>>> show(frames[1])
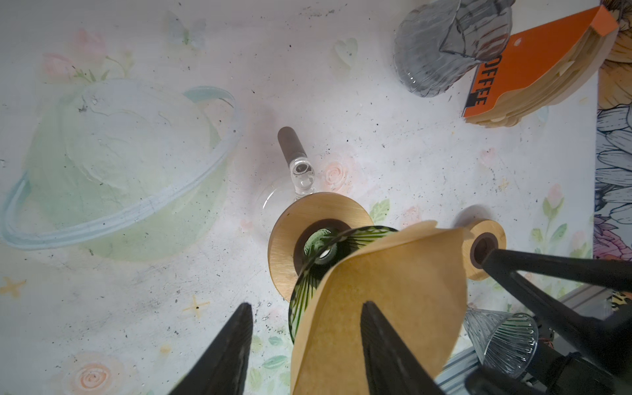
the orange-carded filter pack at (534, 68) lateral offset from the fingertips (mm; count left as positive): -291
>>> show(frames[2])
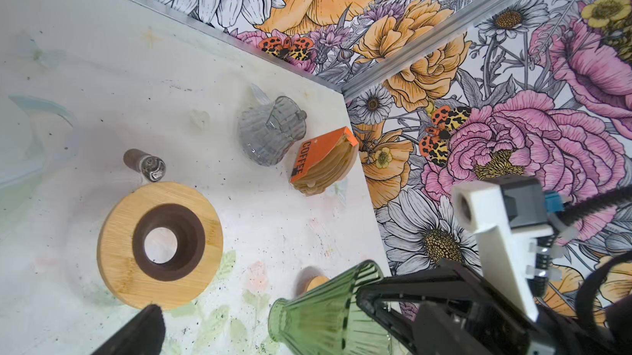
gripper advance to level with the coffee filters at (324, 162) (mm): 403
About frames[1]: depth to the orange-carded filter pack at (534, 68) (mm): 281
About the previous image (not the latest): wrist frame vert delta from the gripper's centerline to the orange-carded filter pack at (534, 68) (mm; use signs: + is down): -90
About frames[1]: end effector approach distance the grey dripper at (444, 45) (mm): 208
